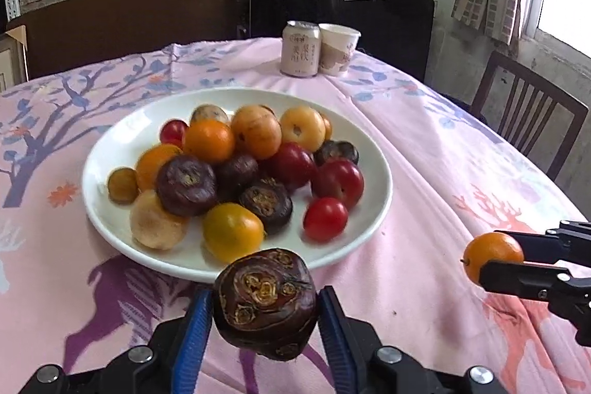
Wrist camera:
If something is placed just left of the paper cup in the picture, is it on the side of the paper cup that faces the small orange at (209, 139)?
Yes.

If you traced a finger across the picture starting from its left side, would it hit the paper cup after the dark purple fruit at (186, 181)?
Yes.

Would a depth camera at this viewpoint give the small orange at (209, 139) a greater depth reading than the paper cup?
No.

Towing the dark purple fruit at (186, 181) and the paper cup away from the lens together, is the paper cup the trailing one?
No.

